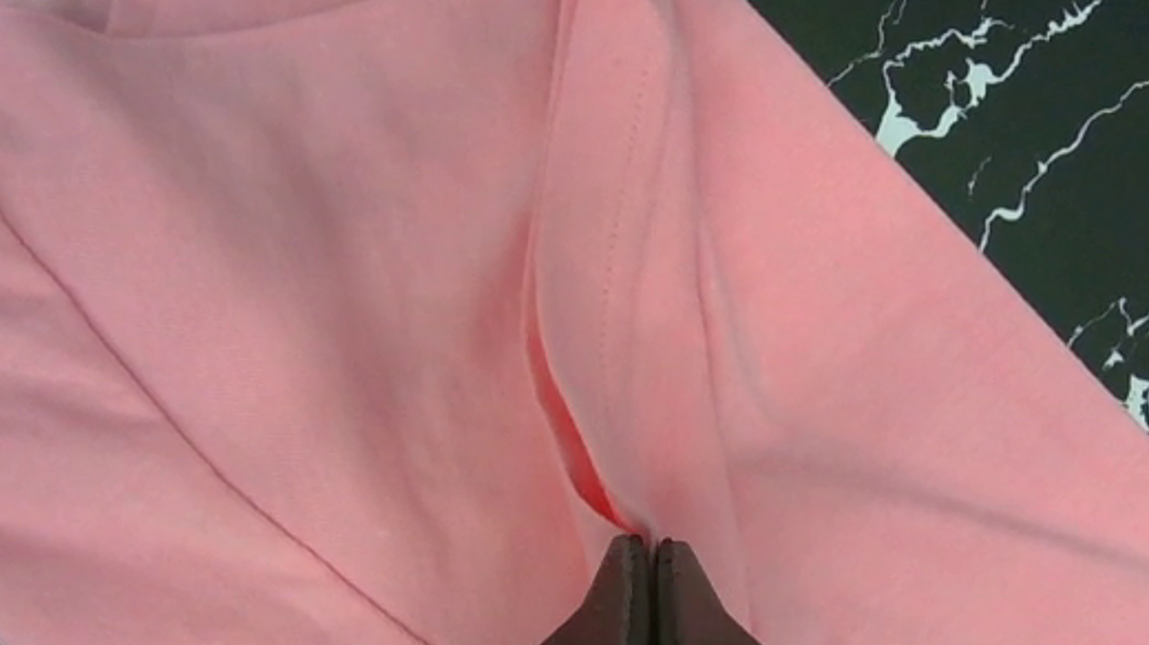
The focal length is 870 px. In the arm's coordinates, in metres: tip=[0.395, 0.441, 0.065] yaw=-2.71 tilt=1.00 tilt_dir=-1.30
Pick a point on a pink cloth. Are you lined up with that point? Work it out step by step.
Pink cloth: at (405, 252)
Spot straight below the gripper: (613, 559)
Offset right in the image ≈ -0.045 m
Offset up in the image ≈ 0.063 m
Image right, in the arm's axes = (cos(yaw), sin(yaw)) = (cos(-2.71), sin(-2.71)) = (-0.908, -0.418)
Image up, in the arm's axes = (-sin(yaw), cos(yaw)) = (0.418, -0.908)
Move = offset right × image right + offset up × image up = -0.045 × (-0.908, -0.418) + 0.063 × (0.418, -0.908) = (0.067, -0.038) m
Target = tip + move = (0.395, 0.441) + (0.067, -0.038) = (0.462, 0.403) m
Distance to move = √(0.067² + (-0.038)²) = 0.077 m
Lined up (within 0.02 m)? 0.077 ≥ 0.02, so no
